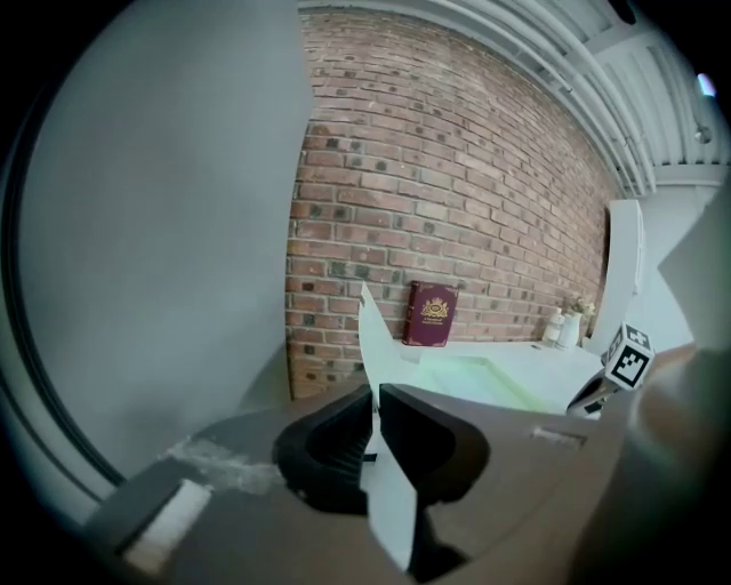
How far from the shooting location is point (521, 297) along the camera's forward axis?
63.4 centimetres

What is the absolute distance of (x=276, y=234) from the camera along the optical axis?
0.37 meters

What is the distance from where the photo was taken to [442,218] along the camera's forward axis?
52.6 cm

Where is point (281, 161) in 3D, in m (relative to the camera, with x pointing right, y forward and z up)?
(-0.194, 0.301, 0.297)

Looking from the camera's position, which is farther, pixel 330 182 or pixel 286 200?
pixel 330 182

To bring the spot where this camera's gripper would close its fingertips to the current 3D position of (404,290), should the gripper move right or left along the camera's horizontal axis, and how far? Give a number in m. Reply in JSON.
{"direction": "right", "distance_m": 0.112}

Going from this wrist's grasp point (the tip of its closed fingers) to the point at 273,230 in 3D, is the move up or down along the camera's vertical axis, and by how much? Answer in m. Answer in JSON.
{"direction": "up", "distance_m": 0.203}

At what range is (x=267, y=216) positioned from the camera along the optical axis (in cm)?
31.4

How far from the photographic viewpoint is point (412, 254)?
1.788ft

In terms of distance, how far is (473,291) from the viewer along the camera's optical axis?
1.967 feet

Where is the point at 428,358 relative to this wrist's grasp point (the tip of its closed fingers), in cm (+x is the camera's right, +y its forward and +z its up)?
(15.1, 32.3, -11.3)

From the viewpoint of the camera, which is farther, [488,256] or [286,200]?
[488,256]

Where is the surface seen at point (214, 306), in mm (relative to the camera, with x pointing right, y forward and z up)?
(-238, 213, -17)

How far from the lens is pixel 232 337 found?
25.8 centimetres

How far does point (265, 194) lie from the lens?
28.9 cm

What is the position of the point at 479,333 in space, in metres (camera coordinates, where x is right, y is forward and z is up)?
(0.461, 0.645, -0.156)

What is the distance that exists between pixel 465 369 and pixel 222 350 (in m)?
0.57

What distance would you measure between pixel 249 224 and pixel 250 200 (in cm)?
4.4

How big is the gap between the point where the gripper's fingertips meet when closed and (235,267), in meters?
0.29

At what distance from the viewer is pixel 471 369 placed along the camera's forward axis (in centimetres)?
43.5

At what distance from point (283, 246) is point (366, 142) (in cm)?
42.1

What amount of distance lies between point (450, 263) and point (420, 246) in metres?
0.13

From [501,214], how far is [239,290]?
0.86 meters

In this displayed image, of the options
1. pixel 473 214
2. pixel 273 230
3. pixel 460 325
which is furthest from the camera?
pixel 460 325

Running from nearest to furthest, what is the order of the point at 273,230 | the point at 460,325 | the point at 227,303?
the point at 227,303 < the point at 273,230 < the point at 460,325

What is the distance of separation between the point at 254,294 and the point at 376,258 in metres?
0.36

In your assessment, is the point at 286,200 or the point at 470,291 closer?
the point at 286,200
